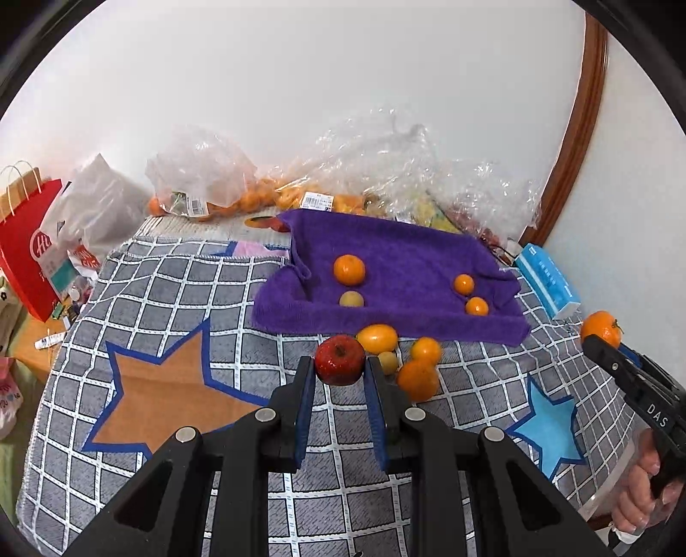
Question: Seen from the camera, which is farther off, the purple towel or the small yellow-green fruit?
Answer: The purple towel.

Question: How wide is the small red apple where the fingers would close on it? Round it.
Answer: 1 inch.

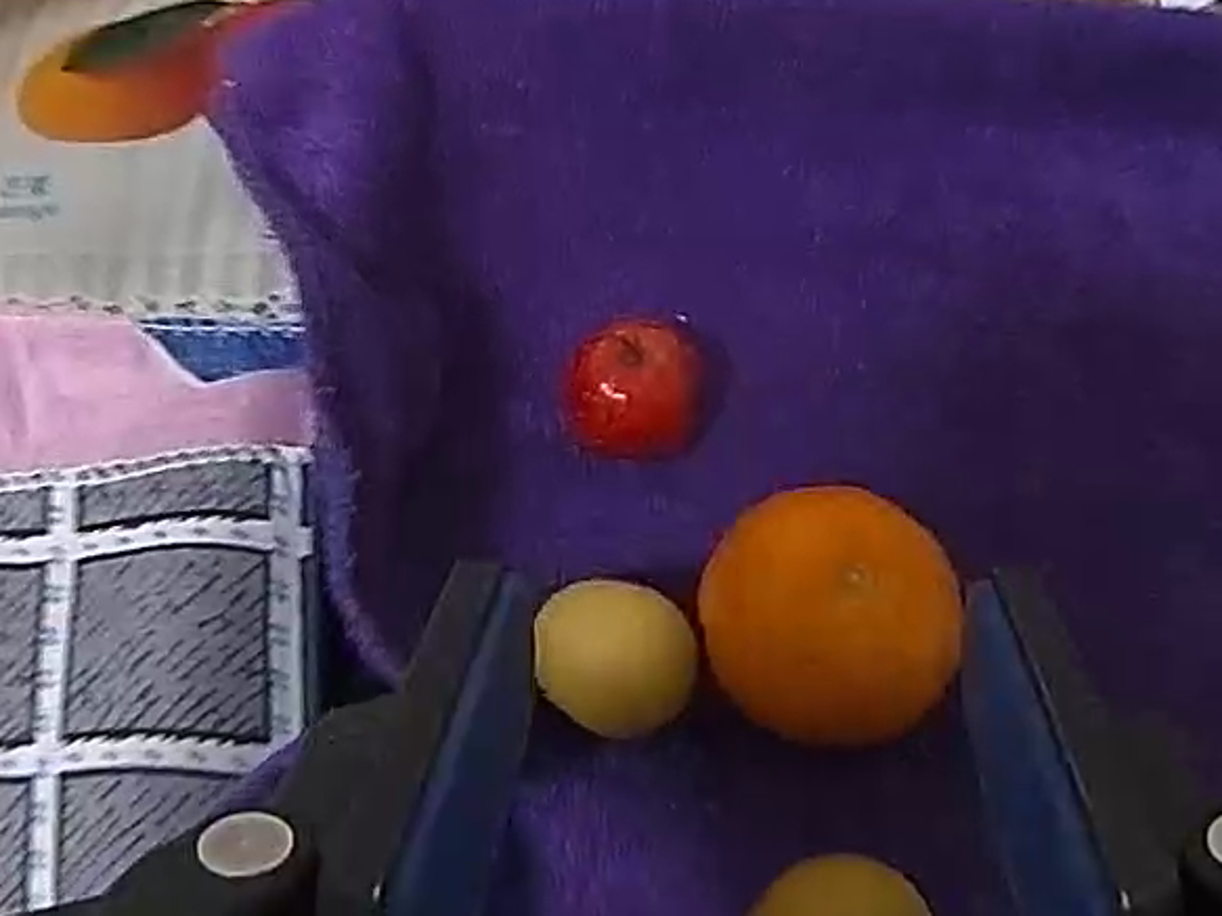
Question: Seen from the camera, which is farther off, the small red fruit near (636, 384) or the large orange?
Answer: The small red fruit.

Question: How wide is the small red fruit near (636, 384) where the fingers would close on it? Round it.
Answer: 1 inch.

